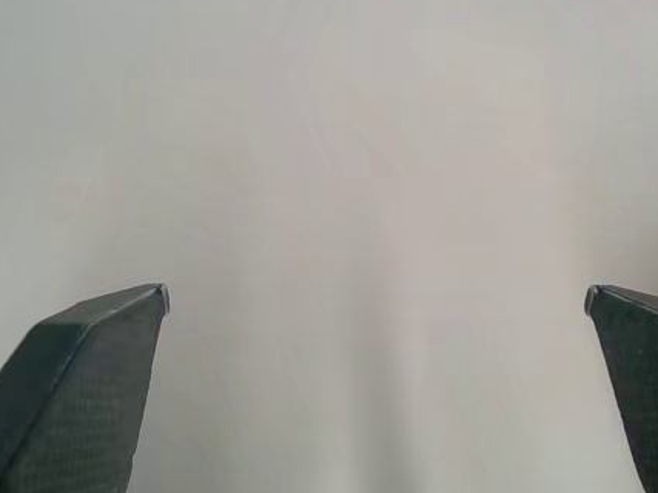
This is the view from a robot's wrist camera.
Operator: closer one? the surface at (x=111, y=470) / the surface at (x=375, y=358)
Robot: The surface at (x=111, y=470).
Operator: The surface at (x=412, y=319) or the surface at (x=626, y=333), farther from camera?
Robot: The surface at (x=412, y=319) sits farther back.
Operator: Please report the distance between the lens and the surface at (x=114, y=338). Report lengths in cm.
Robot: The camera is 7.9 cm from the surface at (x=114, y=338).
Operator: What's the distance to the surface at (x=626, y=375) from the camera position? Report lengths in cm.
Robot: Around 8.7 cm.
